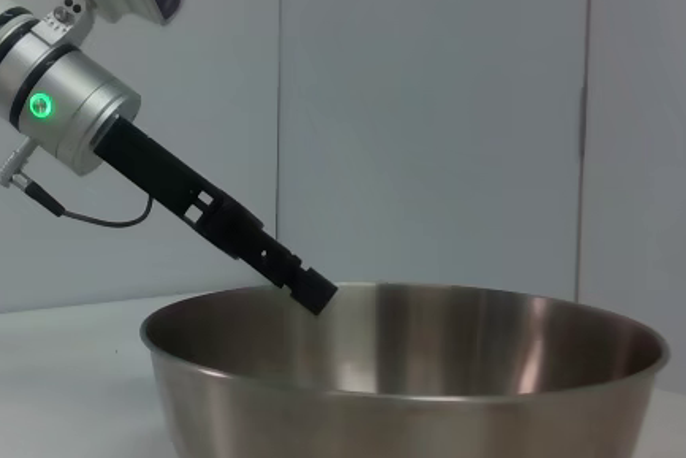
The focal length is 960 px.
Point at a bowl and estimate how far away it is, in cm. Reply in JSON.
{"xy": [422, 436], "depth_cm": 32.3}
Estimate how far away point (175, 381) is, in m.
0.377
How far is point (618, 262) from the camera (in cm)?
67.1
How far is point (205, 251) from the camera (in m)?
0.994
